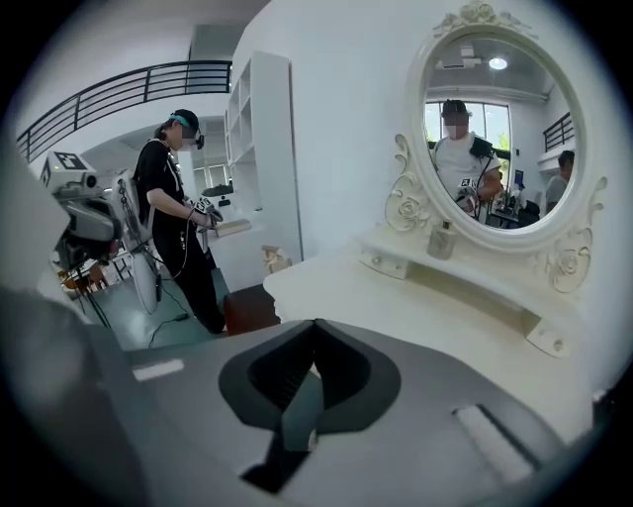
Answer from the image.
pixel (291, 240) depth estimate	115 cm
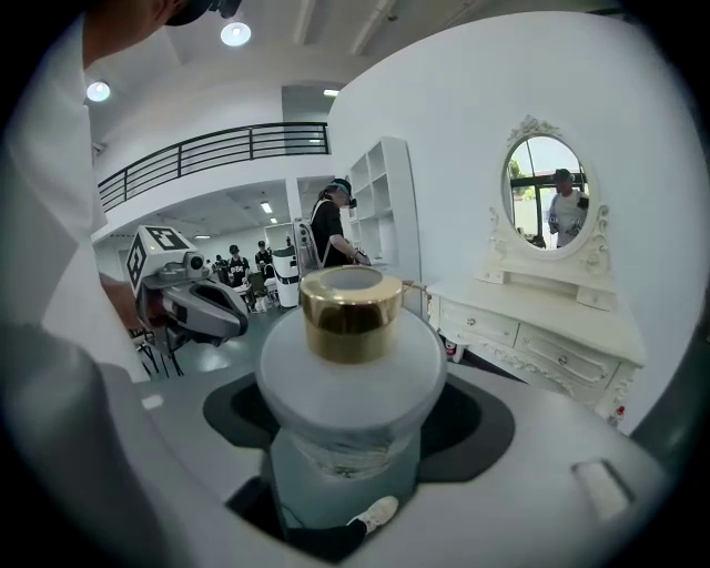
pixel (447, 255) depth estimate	134 cm
